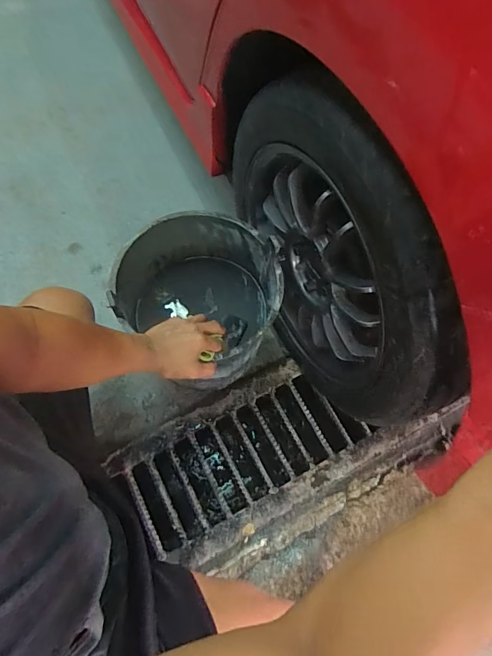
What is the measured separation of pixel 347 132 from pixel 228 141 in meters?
0.474

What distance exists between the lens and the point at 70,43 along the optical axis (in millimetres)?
1451

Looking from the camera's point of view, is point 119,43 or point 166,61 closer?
point 166,61

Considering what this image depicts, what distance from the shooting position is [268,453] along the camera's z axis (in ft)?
3.294

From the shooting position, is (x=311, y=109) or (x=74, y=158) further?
(x=74, y=158)

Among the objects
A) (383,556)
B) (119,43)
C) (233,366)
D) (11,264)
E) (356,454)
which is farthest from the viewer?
(119,43)

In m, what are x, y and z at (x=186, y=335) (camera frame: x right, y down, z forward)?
(-0.094, 0.011, 0.635)

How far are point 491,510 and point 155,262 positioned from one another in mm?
743

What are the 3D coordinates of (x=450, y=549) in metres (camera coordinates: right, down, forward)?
(0.121, 0.130, 0.236)

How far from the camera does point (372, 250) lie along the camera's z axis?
0.492 metres

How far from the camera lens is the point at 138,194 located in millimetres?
1151

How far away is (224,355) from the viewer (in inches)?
26.44

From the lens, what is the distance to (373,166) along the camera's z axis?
0.453 meters

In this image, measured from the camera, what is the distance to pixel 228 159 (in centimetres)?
91.7

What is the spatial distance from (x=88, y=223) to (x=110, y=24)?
74.7 cm

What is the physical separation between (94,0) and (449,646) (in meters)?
1.794

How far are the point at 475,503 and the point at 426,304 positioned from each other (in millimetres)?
261

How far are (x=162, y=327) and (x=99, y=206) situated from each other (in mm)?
621

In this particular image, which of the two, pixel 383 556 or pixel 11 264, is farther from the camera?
pixel 11 264

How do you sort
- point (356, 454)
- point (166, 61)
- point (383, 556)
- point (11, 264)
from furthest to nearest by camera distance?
point (166, 61) → point (11, 264) → point (356, 454) → point (383, 556)

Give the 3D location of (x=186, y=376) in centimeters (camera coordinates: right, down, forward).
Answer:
(-9.4, 7.6, 63.6)

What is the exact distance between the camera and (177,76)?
3.619ft

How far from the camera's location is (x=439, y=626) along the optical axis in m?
0.231
